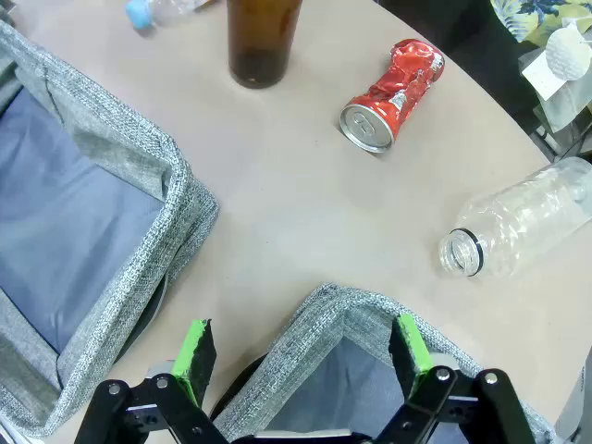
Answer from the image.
Query: Can you see the Can basket?
Result: yes
Query: Point to the crushed red can.
Result: (393,83)
Query: Give me the range from the camera to the spot at (425,68). No need to be exact. Use a full sentence.
Result: The camera is separated from the spot at (425,68) by 27 centimetres.
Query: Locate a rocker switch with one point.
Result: I don't see a rocker switch.
